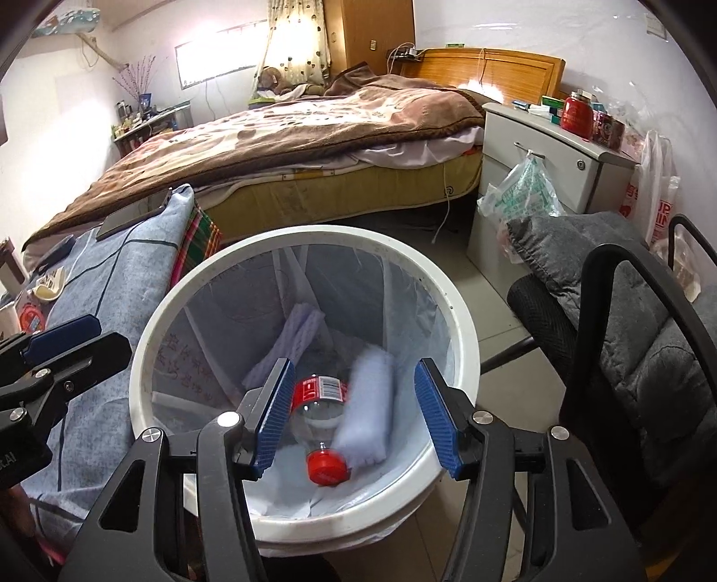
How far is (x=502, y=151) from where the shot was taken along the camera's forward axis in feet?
1.93

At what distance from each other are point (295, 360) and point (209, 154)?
0.85 m

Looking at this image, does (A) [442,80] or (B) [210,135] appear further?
(A) [442,80]

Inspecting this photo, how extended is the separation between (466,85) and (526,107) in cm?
73.8

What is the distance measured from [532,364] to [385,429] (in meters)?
0.69

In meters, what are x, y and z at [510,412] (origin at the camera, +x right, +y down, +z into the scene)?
(0.405, 0.293, 0.575)

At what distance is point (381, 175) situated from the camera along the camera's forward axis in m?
0.71

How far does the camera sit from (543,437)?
6.4cm

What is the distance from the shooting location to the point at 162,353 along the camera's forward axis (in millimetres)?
178

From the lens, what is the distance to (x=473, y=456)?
63 mm

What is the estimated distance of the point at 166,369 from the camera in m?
0.18

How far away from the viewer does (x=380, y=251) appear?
0.22 m

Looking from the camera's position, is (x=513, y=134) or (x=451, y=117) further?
(x=451, y=117)

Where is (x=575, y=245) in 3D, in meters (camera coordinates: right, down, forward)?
(0.313, -0.073, 0.287)

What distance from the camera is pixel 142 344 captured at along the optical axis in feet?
0.54

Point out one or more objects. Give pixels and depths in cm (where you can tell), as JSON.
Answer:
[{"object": "white trash bin", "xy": [462, 314], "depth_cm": 16.4}, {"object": "grey padded chair", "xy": [628, 323]}, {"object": "cola bottle", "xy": [321, 403], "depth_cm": 21.6}]

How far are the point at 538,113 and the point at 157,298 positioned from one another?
891 millimetres

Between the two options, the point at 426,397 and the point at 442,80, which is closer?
the point at 426,397
